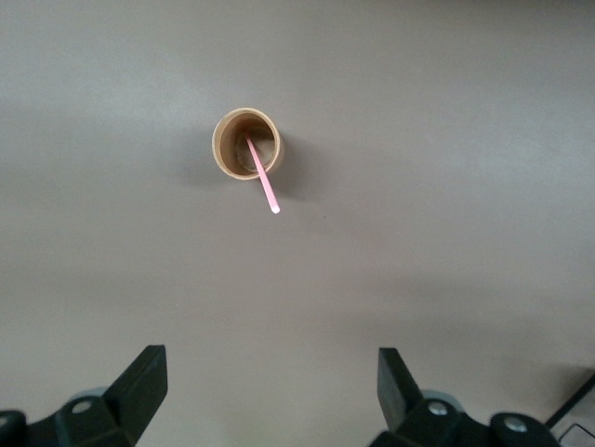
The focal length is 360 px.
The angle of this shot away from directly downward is 8 degrees.
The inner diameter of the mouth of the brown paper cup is 73 millimetres.
